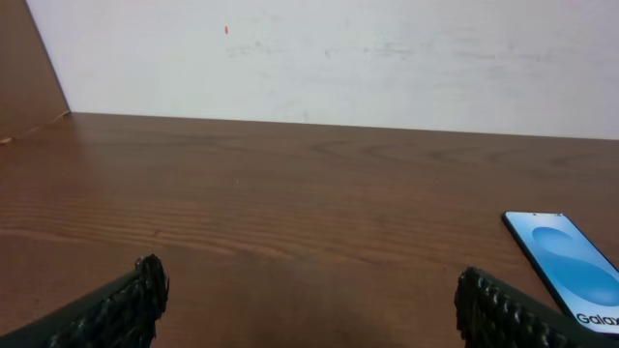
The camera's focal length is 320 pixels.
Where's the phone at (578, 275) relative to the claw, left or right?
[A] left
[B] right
[B] right
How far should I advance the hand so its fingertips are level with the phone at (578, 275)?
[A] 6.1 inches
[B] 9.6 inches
[A] 6.1 inches
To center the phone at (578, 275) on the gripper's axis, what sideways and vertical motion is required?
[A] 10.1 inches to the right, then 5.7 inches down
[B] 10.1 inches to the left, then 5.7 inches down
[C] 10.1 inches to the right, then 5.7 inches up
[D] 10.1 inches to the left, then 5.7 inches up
[A] 10.1 inches to the right, then 5.7 inches down
